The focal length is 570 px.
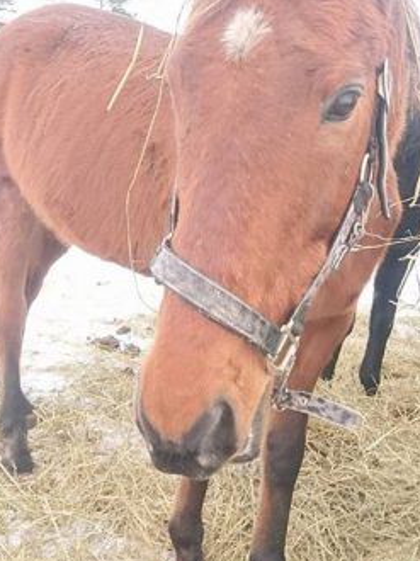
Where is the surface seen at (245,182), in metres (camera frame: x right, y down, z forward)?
(0.07, -0.19, 1.10)

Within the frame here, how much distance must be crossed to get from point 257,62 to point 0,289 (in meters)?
2.48

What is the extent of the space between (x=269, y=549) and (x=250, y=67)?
1.69 metres

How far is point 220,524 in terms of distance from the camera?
254cm

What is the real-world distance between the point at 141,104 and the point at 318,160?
1603mm

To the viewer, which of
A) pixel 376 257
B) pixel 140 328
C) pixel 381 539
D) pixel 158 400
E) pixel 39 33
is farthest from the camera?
pixel 140 328

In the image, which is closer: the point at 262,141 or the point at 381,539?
the point at 262,141

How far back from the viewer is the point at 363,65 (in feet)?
3.90

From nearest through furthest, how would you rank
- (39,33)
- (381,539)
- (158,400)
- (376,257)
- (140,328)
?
1. (158,400)
2. (376,257)
3. (381,539)
4. (39,33)
5. (140,328)

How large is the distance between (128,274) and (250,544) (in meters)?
4.00

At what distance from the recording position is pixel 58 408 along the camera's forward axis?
348 centimetres

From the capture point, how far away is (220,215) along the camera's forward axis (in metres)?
1.11

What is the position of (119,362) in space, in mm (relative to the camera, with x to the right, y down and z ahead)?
(-593, 531, 4022)

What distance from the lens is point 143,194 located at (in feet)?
8.07

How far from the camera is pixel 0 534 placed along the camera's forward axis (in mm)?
2507

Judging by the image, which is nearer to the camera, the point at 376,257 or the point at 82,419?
the point at 376,257

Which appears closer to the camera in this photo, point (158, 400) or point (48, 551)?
point (158, 400)

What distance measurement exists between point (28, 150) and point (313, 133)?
7.25 ft

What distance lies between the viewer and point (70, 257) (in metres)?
6.35

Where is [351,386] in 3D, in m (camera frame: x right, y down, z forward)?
(0.92, 0.68, 3.78)

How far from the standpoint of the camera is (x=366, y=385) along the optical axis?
3.67 meters

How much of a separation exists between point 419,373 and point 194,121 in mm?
3315

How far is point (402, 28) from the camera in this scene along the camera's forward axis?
1.48 meters
